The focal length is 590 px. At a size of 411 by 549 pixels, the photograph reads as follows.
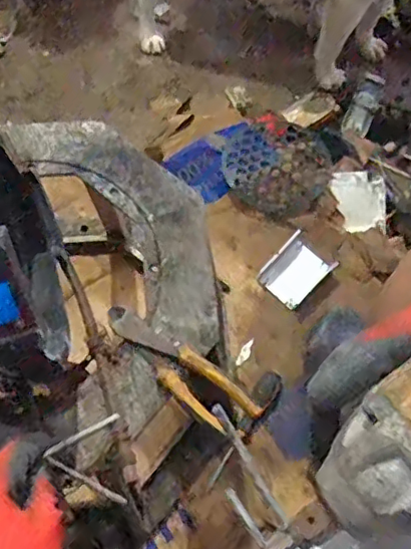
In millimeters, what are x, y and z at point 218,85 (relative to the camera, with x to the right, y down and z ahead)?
(26, -386, 1188)

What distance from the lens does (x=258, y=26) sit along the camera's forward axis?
4.111 feet

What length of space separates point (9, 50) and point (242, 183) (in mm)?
619

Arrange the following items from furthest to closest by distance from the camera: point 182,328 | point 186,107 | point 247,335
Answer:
1. point 186,107
2. point 247,335
3. point 182,328

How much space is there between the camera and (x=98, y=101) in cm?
119.7

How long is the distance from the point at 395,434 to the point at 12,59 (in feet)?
3.988

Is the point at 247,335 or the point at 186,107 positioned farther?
the point at 186,107

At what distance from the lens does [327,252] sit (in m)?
1.027

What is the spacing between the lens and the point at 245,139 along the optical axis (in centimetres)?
105.1

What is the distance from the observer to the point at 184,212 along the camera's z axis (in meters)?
0.660

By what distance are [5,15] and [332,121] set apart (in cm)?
79.0

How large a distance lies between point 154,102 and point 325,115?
12.95 inches

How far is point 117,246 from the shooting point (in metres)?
0.998

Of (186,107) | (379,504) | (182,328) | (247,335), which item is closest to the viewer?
(379,504)

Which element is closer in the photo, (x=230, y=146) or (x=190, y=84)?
(x=230, y=146)

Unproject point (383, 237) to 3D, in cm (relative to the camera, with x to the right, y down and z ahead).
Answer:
(30.5, -6.5, 103.1)

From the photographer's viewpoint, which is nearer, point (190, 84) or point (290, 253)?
point (290, 253)

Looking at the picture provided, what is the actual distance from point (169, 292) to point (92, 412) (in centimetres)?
14.1

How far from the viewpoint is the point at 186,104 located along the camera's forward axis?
1.150 meters

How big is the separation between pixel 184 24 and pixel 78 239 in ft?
1.920

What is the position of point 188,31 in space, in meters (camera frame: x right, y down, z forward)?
(-0.036, -0.531, 1.259)

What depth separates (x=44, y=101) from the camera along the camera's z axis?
1.196 m

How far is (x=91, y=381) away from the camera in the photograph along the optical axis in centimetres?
57.5
